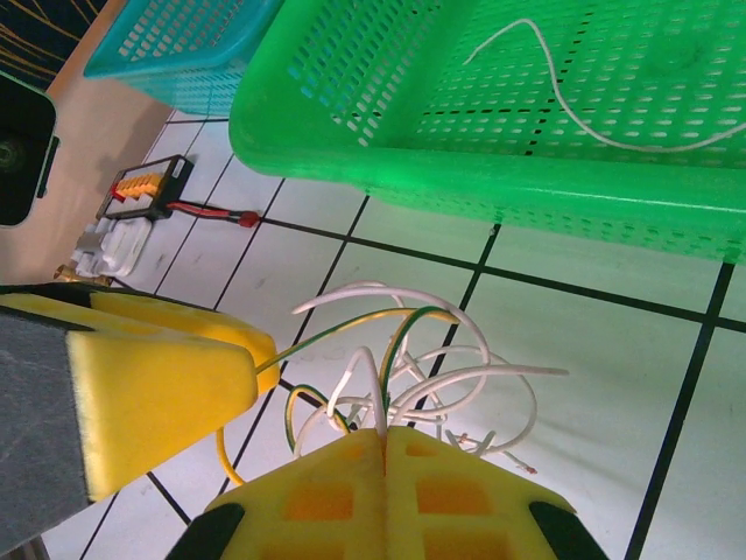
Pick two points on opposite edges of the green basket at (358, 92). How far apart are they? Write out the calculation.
True span ~ 22.5 cm
Edge pixels: (231, 131), (723, 131)
Span in the image = 723 - 231 = 492 px
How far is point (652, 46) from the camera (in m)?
0.227
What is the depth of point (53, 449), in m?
0.089
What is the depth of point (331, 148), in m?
0.183
